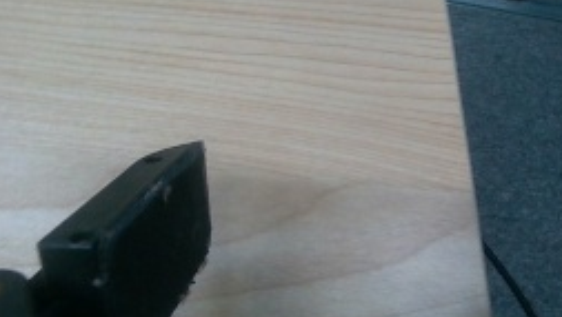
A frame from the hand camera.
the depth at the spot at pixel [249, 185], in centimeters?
12.9 centimeters.
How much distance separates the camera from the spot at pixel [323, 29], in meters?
0.164 meters.
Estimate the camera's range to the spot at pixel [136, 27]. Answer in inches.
6.3 inches.
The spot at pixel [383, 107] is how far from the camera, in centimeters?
14.5 centimeters.
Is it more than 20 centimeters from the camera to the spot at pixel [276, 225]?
No.
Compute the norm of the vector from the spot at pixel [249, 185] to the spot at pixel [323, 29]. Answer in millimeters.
65 millimeters.
